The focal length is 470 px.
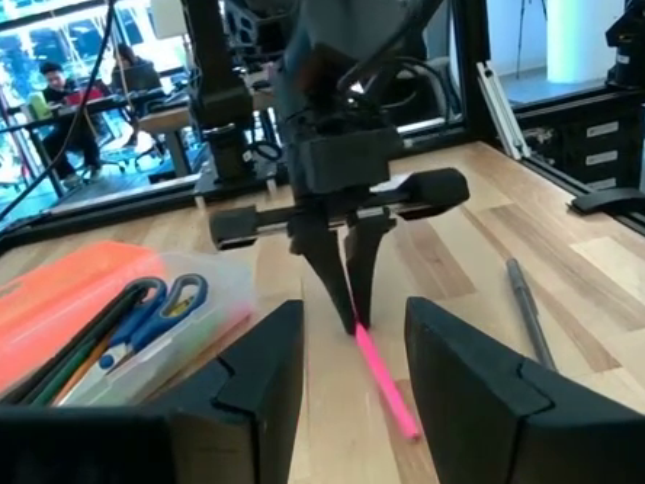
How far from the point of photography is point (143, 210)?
695 millimetres

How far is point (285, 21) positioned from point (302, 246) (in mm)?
165

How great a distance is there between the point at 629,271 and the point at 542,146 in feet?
1.114

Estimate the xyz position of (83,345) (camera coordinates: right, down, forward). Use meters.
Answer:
(-0.176, 0.076, 0.342)

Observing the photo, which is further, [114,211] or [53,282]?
[114,211]

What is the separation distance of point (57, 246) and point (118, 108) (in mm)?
3151

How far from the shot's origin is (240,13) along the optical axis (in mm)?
357

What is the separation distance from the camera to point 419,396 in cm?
9.5

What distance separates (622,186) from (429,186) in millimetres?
495

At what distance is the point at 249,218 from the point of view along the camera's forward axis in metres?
0.319

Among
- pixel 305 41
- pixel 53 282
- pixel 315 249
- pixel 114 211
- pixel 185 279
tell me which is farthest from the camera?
pixel 114 211

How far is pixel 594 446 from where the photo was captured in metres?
0.046

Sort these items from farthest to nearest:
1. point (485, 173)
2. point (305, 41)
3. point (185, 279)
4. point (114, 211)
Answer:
1. point (114, 211)
2. point (485, 173)
3. point (185, 279)
4. point (305, 41)

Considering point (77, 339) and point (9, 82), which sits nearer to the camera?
point (77, 339)

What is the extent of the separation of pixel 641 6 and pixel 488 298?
51.5 centimetres

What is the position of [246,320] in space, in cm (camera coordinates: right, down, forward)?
(-6.3, 6.5, 38.8)

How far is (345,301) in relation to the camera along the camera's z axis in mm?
342

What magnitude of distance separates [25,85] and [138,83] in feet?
4.421

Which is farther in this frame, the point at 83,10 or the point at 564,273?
the point at 83,10

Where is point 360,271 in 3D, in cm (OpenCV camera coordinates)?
(2.8, 2.1, 34.1)

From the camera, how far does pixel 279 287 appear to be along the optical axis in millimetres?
427

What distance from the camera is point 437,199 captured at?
340mm

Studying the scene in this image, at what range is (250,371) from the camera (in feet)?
0.229
